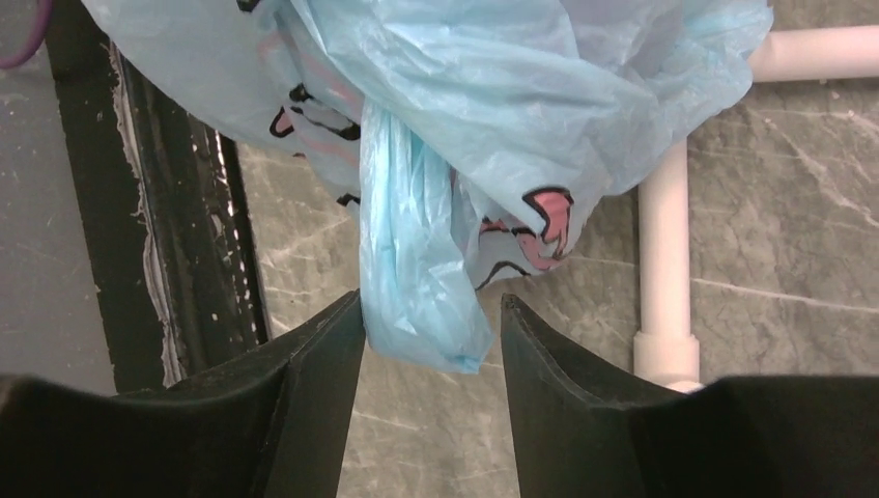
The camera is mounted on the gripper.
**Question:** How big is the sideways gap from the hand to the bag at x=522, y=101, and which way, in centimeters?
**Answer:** 2.5 cm right

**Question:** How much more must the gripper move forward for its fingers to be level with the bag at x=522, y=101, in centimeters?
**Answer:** approximately 1.9 cm

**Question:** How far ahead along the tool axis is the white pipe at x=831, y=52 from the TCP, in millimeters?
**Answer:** approximately 145 mm

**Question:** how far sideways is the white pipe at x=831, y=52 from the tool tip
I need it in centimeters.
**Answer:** 20.5 cm right

